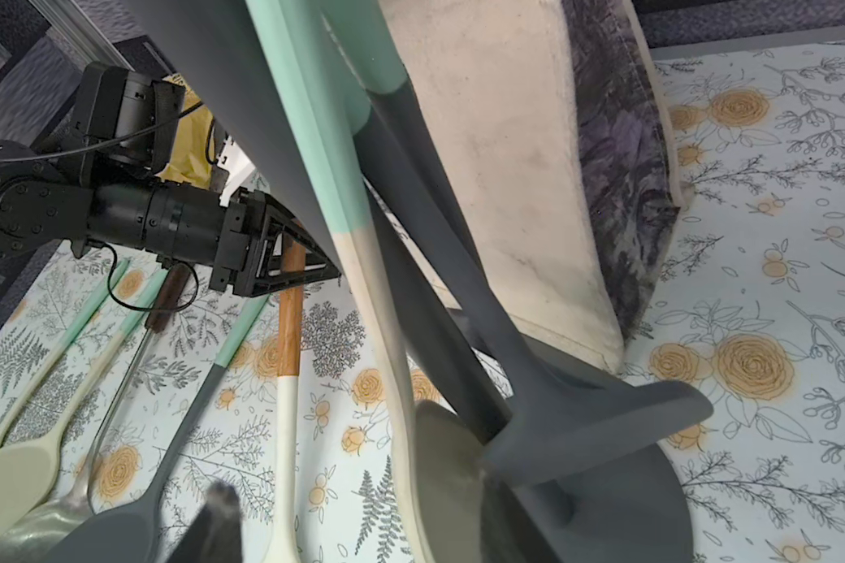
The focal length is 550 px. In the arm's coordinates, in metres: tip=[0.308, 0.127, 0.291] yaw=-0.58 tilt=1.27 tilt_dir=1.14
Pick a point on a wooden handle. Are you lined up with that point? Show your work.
Wooden handle: at (292, 261)
Spot straight below the gripper: below the picture
Gap right in the picture ≈ -0.153 m
Gap up in the picture ≈ 0.252 m
Picture right, in the arm's axes = (cos(yaw), sin(yaw)) = (cos(-0.58), sin(-0.58)) = (0.836, -0.548)
Picture up, in the arm's axes = (-sin(yaw), cos(yaw)) = (0.548, 0.836)
Move = gap right · picture right + gap up · picture up = -0.153 · (0.836, -0.548) + 0.252 · (0.548, 0.836) = (0.010, 0.295) m
New position = tip + move = (0.308, 0.127) + (0.010, 0.295) = (0.318, 0.422) m
Length of the move = √(0.010² + 0.295²) = 0.295 m
Lined up (within 0.02 m)? 0.295 ≥ 0.02, so no
